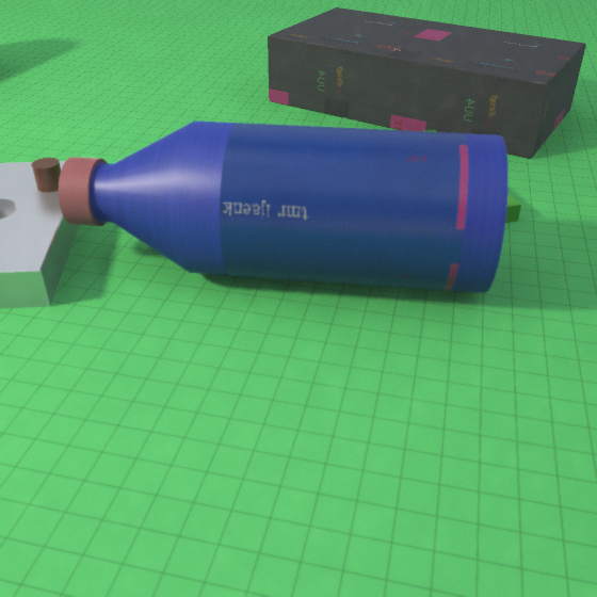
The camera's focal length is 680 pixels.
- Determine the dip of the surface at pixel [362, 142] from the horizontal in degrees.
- 11 degrees
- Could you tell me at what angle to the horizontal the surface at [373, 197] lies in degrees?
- 56 degrees
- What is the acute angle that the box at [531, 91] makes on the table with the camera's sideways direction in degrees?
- 31 degrees
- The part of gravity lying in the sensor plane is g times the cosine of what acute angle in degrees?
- 36 degrees
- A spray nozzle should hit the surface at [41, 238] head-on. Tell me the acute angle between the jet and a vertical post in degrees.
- 0 degrees
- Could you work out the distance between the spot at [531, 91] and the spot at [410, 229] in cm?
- 18.6 centimetres
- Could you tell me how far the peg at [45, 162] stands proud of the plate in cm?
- 1.3 centimetres
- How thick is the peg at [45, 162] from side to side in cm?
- 1.3 centimetres
